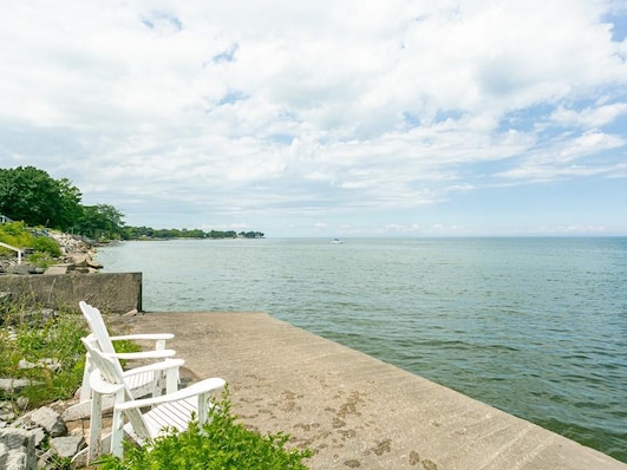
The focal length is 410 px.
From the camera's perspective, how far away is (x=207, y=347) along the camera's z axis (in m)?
6.65

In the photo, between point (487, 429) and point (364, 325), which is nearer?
point (487, 429)

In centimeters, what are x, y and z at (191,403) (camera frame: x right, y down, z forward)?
(-93, 130, 320)

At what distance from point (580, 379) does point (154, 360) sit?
8146 millimetres

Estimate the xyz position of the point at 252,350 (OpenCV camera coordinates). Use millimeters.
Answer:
(-951, 1812, 6453)

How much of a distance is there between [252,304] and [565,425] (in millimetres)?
12699

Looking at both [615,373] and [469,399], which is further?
[615,373]

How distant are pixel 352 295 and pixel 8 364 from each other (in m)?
15.3

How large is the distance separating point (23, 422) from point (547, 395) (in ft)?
25.5

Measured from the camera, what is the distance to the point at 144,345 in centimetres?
689

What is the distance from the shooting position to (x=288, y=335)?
7395 mm

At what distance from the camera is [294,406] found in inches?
166

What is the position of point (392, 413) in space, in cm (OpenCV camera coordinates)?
(80, 180, 405)

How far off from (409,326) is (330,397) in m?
8.64

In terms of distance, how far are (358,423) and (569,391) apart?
5785 mm

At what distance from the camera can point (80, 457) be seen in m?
3.09

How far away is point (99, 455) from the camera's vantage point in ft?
10.3

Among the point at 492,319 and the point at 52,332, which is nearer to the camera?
the point at 52,332

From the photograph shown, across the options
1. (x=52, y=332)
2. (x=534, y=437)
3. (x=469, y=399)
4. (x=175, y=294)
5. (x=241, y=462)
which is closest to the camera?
(x=241, y=462)

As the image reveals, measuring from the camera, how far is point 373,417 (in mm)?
3978

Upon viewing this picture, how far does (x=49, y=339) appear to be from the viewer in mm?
5798

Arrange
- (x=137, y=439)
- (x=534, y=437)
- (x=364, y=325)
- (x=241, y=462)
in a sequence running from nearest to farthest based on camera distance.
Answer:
(x=241, y=462) → (x=137, y=439) → (x=534, y=437) → (x=364, y=325)

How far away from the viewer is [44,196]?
191 feet
